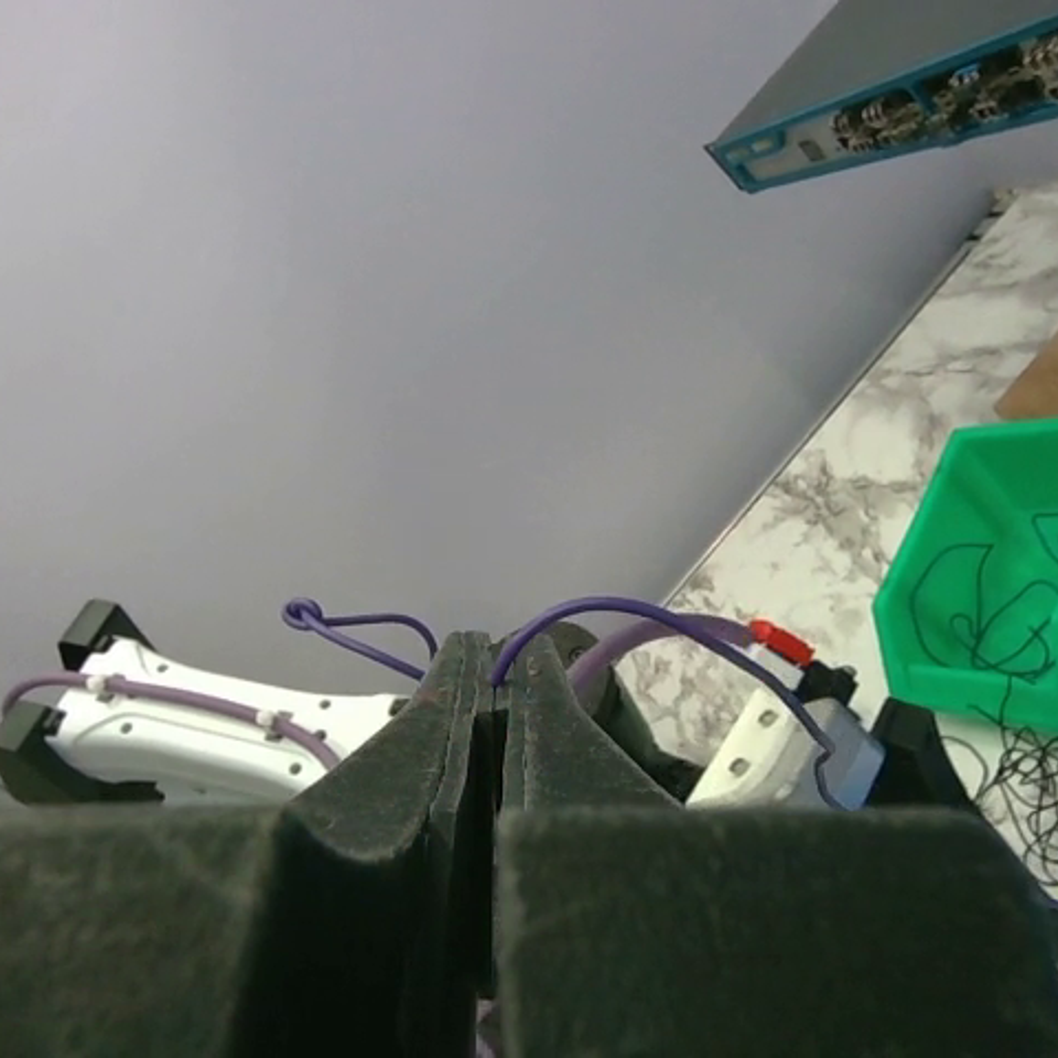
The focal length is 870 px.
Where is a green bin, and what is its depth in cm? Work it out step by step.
Location: (1008, 605)
Edges: (996, 720), (1033, 422)
Size in pixels = √((1033 - 996)² + (720 - 422)²) = 300 px
Physical size ≈ 18.2 cm
Depth = focal length · physical size / size in pixels = 870 · 18.2 / 300 = 52.8 cm
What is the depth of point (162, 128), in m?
0.67
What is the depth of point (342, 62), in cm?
68.8
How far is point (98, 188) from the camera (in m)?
0.67
